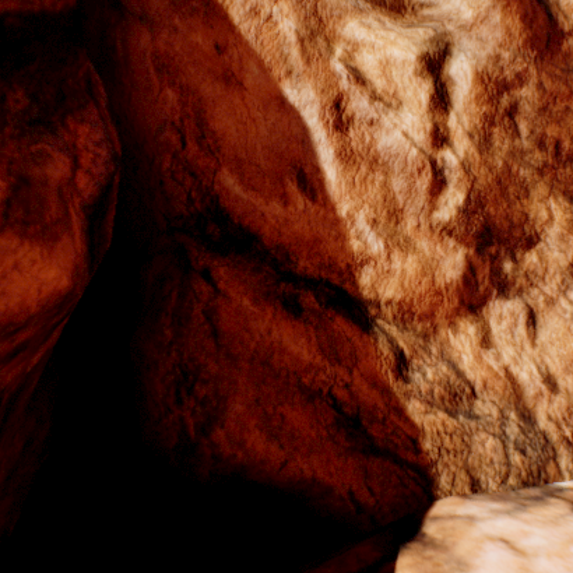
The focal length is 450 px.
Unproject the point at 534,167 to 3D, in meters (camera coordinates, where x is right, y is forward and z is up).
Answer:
(3.52, 5.88, 1.69)

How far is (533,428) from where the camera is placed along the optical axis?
5.95 meters

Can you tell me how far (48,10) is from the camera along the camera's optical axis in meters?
2.96

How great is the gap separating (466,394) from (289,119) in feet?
13.7

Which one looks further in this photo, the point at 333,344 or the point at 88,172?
the point at 333,344

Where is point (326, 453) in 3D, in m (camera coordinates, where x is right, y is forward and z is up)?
(0.47, 5.19, -1.80)

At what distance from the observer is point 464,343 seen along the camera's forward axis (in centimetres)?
594

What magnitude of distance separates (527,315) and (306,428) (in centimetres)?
345

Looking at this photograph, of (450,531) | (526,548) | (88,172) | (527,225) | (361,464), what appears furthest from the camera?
(527,225)

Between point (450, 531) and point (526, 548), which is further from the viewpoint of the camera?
point (450, 531)

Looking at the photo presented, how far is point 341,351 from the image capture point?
530 cm

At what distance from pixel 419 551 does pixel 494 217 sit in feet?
12.9

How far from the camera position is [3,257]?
8.50ft

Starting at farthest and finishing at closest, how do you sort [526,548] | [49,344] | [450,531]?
[450,531]
[526,548]
[49,344]

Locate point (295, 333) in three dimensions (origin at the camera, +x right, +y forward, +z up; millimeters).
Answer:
(124, 5171, -500)

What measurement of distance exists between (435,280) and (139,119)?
421 cm

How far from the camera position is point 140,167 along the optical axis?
18.3 ft

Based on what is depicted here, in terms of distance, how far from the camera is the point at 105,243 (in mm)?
3810

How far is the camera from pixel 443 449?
18.4ft

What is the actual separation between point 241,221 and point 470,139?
323 centimetres

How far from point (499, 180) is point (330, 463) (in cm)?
414

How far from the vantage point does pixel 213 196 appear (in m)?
5.39

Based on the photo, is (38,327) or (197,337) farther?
(197,337)
